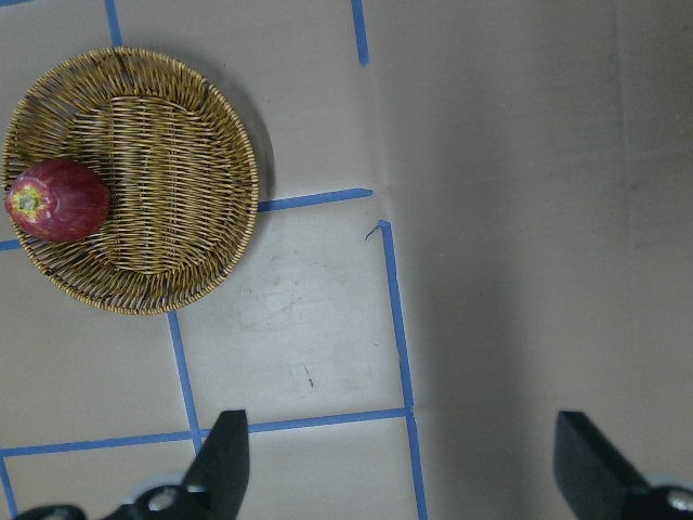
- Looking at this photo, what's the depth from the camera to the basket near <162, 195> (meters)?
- Approximately 0.50 m.
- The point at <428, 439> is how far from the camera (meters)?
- The camera is 0.53 m from the point at <428, 439>.
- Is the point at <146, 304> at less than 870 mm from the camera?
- Yes
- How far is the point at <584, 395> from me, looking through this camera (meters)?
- 0.52 m or so.
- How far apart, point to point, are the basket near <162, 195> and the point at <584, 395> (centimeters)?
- Around 47 cm, point to point.
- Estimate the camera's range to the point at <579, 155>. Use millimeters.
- About 484 mm from the camera.
